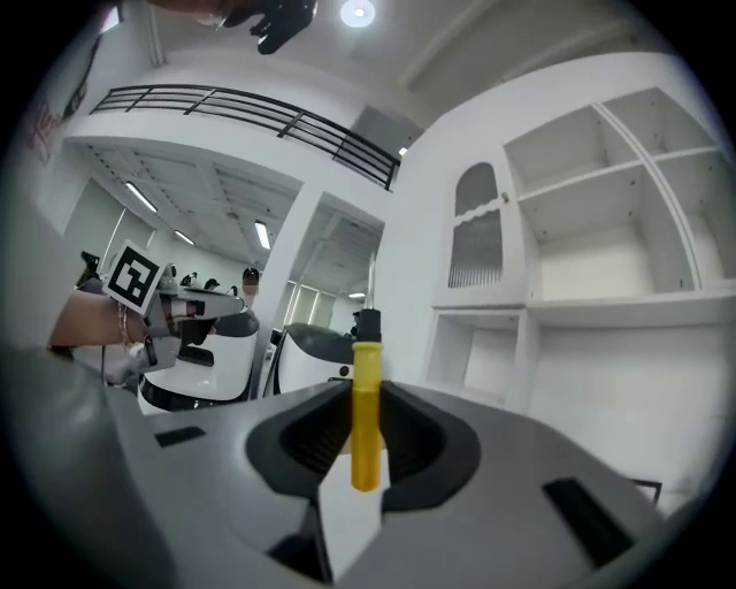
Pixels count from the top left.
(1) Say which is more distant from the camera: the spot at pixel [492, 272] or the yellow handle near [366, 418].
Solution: the spot at pixel [492, 272]
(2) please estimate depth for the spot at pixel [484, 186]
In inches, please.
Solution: ~19.2 inches
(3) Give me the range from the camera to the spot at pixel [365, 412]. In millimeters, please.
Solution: ~99 millimeters
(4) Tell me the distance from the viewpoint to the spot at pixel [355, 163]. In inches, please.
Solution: ~78.5 inches
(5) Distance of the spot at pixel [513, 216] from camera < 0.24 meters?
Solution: no
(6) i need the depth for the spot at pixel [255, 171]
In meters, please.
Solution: ~1.370 meters
